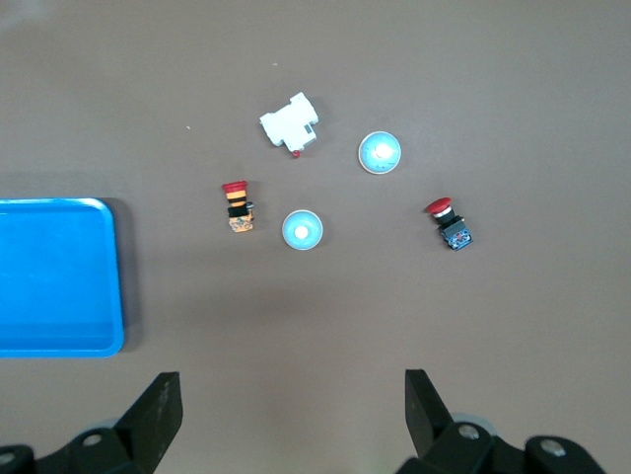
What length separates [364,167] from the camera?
58.7cm

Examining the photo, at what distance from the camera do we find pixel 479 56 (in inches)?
22.34

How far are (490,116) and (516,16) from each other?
14.5cm

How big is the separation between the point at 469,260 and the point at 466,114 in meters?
0.227

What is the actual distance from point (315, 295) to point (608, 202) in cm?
48.1

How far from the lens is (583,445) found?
2.116 feet

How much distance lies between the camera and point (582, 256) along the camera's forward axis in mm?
601

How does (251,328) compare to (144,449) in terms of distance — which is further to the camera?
(251,328)

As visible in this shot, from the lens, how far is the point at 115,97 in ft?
1.965

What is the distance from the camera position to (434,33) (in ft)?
1.858

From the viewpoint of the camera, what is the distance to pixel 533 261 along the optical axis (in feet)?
1.986

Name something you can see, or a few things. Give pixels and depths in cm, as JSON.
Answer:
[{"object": "white breaker block", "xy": [292, 126], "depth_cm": 56.2}, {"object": "red-capped push button", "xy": [448, 225], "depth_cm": 57.9}, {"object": "tray", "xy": [59, 278], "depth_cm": 64.1}]

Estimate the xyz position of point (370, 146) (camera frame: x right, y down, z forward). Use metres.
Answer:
(0.078, -0.136, 0.565)

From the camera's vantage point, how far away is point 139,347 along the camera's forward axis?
65.5 cm

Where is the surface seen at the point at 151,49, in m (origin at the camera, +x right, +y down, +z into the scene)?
(-0.258, -0.292, 0.587)

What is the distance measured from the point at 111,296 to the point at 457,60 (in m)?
0.652

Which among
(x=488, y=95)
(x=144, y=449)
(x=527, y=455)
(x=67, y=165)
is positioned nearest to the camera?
(x=527, y=455)

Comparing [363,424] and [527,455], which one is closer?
[527,455]
